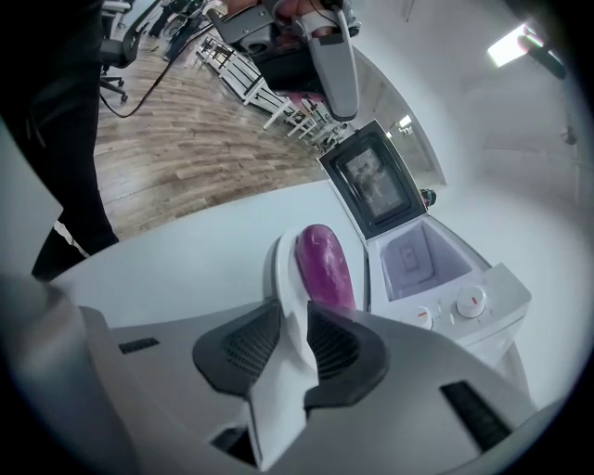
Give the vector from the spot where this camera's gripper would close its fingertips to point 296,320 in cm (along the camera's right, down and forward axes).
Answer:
(0.9, 2.7, 1.0)

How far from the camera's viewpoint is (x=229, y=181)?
1147mm

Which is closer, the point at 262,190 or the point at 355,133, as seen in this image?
the point at 355,133

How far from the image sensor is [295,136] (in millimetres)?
3644

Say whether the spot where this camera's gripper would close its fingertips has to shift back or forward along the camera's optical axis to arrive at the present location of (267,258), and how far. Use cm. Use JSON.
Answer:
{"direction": "forward", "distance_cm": 2.6}

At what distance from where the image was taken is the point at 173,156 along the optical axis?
30.47 inches

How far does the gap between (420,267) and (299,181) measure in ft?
7.33

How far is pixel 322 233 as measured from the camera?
129 mm

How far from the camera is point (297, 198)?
238mm

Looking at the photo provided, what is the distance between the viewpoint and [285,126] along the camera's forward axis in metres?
3.38

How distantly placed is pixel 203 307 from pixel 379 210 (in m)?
0.54

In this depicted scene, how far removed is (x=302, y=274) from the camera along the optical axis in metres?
0.14

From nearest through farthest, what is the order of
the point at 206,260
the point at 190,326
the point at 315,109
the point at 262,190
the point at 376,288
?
the point at 190,326, the point at 206,260, the point at 376,288, the point at 262,190, the point at 315,109

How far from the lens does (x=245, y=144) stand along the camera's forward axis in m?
1.58

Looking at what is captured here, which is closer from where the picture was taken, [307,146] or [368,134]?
[368,134]

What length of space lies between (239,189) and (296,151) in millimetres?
2438

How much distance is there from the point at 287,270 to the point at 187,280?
8.3 cm

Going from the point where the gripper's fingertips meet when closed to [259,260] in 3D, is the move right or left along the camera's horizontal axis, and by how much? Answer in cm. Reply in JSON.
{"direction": "left", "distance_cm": 2.5}

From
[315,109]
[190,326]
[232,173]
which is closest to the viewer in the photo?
[190,326]

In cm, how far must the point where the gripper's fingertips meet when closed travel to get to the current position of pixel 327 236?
6.7

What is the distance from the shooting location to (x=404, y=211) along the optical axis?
40.3cm

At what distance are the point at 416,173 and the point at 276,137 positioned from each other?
11.758ft

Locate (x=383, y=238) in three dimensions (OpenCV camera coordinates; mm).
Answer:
(322, 19, 455)

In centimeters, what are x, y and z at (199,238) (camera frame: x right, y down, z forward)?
(-6.9, 0.4, 9.0)

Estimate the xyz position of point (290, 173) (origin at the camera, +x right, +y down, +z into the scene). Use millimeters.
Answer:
(-72, -989, 2215)

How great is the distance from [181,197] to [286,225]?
0.96 m

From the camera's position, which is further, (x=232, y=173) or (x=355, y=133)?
(x=232, y=173)
